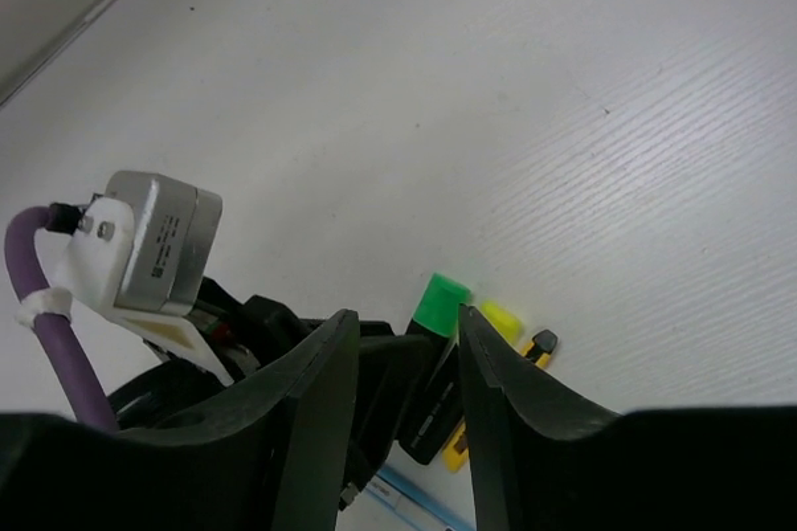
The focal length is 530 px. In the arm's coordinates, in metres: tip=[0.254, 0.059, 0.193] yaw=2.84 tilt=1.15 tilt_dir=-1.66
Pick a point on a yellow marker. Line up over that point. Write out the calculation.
Yellow marker: pixel (539, 347)
Spot straight below the gripper: (540, 344)
Gap right in the picture ≈ -0.002 m
Gap up in the picture ≈ -0.002 m
Picture right, in the arm's axes = (cos(yaw), sin(yaw)) = (cos(2.84), sin(2.84)) = (-0.955, 0.297)
Picture up, in the arm's axes = (-sin(yaw), cos(yaw)) = (-0.297, -0.955)
Move = gap right * picture right + gap up * picture up = -0.002 * (-0.955, 0.297) + (-0.002) * (-0.297, -0.955) = (0.003, 0.001) m
Target = tip + move = (0.254, 0.059) + (0.003, 0.001) = (0.257, 0.060) m
Length of the move = sqrt(0.003^2 + 0.001^2) = 0.003 m
Already lined up (within 0.02 m)? 0.003 < 0.02, so yes
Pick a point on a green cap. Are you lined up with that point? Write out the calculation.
Green cap: pixel (437, 313)
Spot straight below the gripper: (540, 344)
Gap right in the picture ≈ -0.060 m
Gap up in the picture ≈ 0.020 m
Picture right, in the arm's axes = (cos(yaw), sin(yaw)) = (cos(2.84), sin(2.84)) = (-0.955, 0.297)
Picture up, in the arm's axes = (-sin(yaw), cos(yaw)) = (-0.297, -0.955)
Move = gap right * picture right + gap up * picture up = -0.060 * (-0.955, 0.297) + 0.020 * (-0.297, -0.955) = (0.051, -0.037) m
Target = tip + move = (0.254, 0.059) + (0.051, -0.037) = (0.305, 0.022) m
Length of the move = sqrt(0.051^2 + (-0.037)^2) = 0.063 m
Lined up (within 0.02 m)? 0.063 >= 0.02, so no
